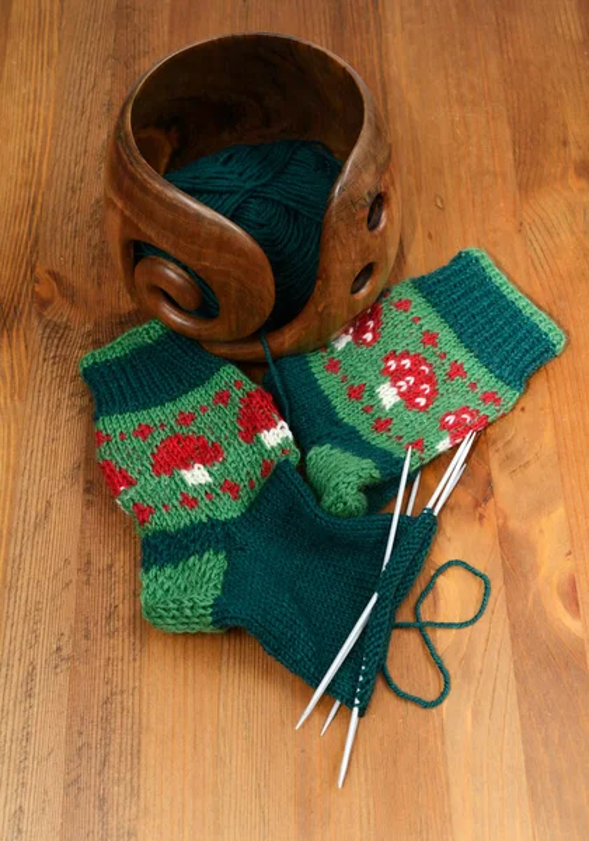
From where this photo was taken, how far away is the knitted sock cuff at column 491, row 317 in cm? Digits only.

77.9

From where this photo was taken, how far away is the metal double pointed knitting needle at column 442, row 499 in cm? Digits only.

73.9

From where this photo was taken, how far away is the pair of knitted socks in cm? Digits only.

75.6

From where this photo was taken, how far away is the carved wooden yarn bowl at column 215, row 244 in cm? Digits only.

70.7

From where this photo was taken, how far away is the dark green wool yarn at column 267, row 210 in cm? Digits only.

77.6

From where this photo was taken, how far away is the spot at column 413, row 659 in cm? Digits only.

71.7

